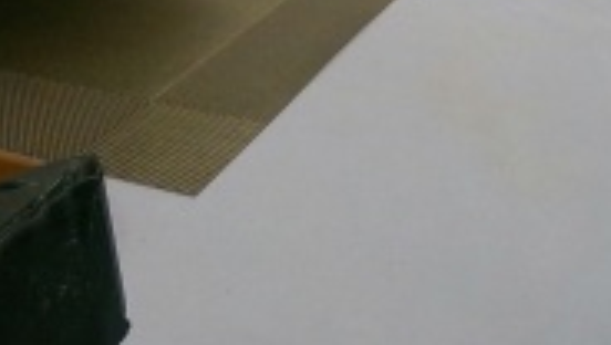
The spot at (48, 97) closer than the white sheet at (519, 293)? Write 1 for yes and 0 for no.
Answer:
0
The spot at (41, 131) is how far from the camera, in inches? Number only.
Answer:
11.5
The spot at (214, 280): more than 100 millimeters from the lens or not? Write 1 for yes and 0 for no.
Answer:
1
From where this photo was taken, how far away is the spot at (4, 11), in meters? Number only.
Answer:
0.393
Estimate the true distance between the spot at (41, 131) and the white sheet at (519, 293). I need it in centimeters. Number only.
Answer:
19.1
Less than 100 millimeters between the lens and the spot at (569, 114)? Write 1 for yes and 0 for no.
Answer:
0
